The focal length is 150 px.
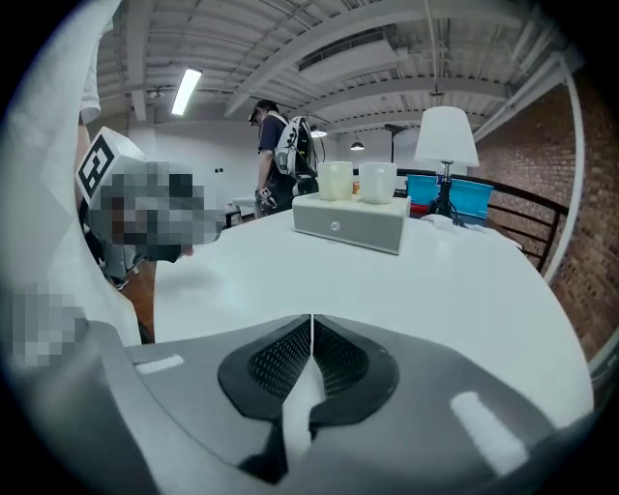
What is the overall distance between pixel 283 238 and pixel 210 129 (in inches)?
166.98

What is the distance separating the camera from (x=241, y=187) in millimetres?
3517

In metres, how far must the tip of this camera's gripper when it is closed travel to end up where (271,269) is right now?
0.130

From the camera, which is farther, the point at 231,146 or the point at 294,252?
the point at 231,146

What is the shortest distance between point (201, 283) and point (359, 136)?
6.389 meters

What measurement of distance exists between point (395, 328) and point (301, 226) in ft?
0.911

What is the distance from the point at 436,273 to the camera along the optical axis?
0.568 ft

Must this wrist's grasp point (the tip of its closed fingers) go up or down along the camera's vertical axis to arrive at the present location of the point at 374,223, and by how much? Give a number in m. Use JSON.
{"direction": "up", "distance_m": 0.086}

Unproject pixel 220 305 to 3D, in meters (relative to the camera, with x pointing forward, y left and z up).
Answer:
(0.157, 0.113, -0.076)

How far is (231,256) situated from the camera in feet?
0.883

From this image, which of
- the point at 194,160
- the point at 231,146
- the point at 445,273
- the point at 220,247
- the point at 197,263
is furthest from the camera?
the point at 231,146

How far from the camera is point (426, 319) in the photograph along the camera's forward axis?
0.378 ft

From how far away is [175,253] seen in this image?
140 millimetres

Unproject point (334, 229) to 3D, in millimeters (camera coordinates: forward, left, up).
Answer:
(276, -45, 27)

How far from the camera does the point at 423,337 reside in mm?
99

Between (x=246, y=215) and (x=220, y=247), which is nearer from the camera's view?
(x=220, y=247)

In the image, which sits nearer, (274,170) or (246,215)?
(274,170)

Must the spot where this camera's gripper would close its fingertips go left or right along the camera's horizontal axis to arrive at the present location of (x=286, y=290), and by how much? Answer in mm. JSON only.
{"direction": "left", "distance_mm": 23}

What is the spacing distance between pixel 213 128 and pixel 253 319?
4433 mm

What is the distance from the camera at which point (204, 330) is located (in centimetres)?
12.3

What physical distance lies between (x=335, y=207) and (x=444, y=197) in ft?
1.403

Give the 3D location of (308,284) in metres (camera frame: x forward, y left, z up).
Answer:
(0.186, 0.003, -0.053)

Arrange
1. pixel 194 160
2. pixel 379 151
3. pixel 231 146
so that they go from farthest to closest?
pixel 379 151 > pixel 231 146 > pixel 194 160

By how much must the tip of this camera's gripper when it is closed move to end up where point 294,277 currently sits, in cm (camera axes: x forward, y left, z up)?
(9.4, 1.6, 0.5)

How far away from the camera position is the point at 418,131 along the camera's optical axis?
3400 millimetres

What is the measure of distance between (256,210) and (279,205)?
31.7 centimetres

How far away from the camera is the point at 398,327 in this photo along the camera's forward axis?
11.6 cm
